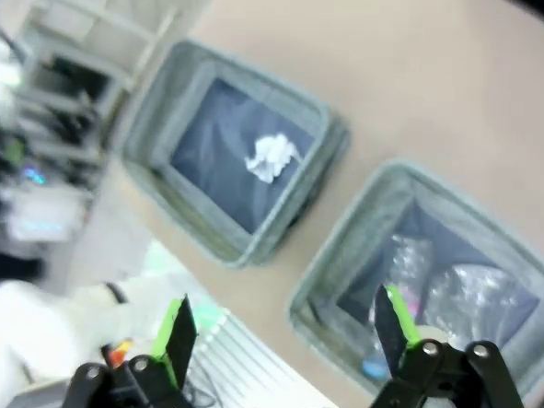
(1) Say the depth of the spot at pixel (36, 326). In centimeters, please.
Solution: ~37.2cm
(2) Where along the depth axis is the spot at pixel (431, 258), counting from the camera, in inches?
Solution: ~13.3in
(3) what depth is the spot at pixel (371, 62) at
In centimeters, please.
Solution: ~40.5cm
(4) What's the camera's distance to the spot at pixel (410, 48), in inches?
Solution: ~15.0in
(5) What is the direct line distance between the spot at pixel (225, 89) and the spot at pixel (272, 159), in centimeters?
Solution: ~14.6cm
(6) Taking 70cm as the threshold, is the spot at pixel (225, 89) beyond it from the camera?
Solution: No
